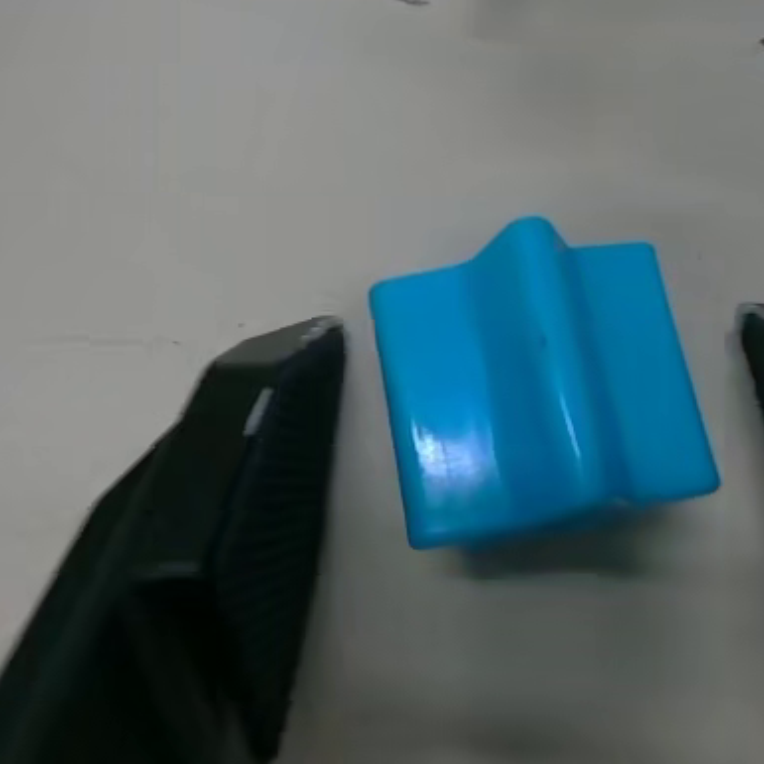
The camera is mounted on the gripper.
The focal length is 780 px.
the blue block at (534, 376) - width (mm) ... 33
